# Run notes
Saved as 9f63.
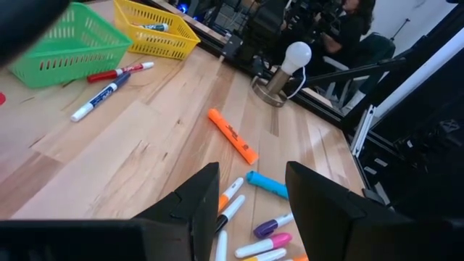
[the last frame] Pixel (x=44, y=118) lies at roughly 26.3 cm from the camera.
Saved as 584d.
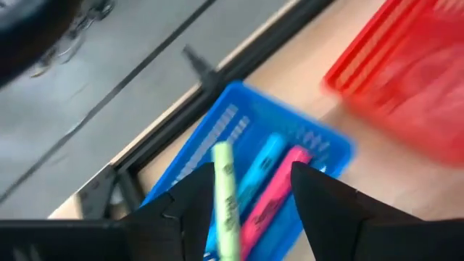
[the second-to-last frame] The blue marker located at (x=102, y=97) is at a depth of 31.6 cm.
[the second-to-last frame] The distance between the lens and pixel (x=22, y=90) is 27.3 cm.
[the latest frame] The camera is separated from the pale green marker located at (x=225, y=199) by 19.4 cm.
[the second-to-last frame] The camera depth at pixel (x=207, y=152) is 35.5 cm.
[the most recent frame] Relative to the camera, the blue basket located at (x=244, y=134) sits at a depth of 23.1 cm.
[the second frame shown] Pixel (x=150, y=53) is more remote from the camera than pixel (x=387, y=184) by 164.3 cm.
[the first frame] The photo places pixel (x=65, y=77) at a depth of 30.5 cm.
